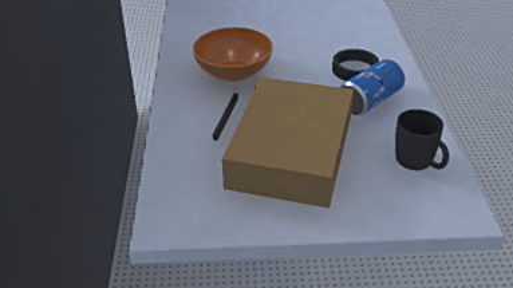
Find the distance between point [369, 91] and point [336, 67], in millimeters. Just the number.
147
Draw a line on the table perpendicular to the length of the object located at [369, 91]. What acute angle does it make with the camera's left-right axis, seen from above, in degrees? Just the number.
47
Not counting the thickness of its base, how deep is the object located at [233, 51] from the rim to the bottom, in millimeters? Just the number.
57
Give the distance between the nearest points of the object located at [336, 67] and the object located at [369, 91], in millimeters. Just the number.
12
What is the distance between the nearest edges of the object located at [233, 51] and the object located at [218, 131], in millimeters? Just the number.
29
